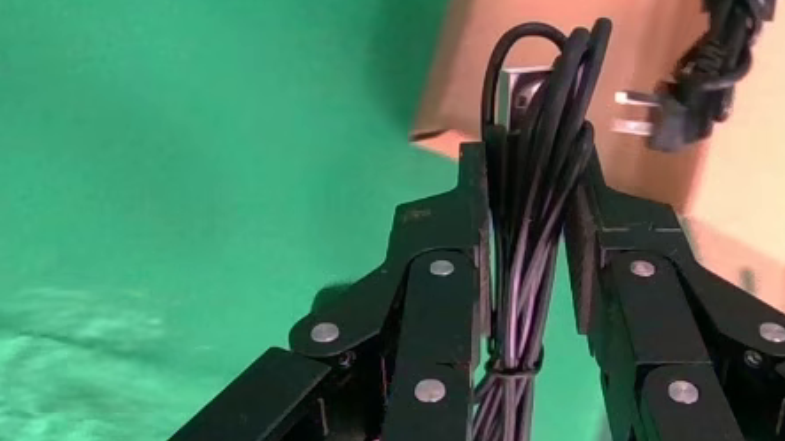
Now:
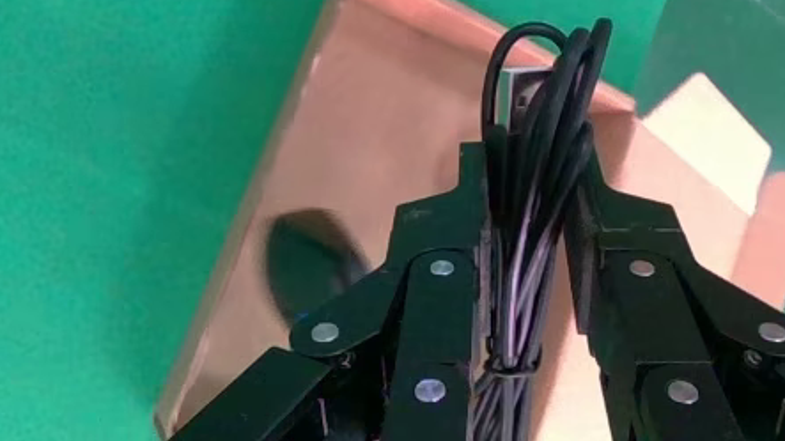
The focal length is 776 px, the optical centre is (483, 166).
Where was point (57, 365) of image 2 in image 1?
[330, 101]
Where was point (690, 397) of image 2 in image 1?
on the gripper
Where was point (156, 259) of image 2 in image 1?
[389, 25]
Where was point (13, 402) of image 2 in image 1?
[304, 127]
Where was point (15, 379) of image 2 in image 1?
[303, 110]
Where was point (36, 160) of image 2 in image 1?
out of view
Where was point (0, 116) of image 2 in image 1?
out of view
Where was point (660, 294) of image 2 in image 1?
on the gripper
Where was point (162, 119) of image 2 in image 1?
out of view
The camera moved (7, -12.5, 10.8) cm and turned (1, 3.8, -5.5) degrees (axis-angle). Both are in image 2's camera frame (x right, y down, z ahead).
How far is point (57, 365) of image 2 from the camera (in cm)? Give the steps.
Match in image 1: (330, 101)
Lens distortion: small
With the camera's turn undone = (330, 101) rotated by (-1, -3.8, 5.5) degrees = (283, 97)
Disparity in y = 97 − 365 = -268 px
Pixels from centre = 97 − 166 = -69 px
Depth = (focal length × move down − pixels from centre × move ahead) / disparity = (776 × (-12.5) − (-69) × 10.8) / (-268) = (-9700 − (-745.2)) / (-268) = -8954.8 / (-268) = 33.4 cm
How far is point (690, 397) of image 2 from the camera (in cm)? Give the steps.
Match in image 1: it moves with the camera, so can't triangulate
Depth by eye ≈ 8.8 cm
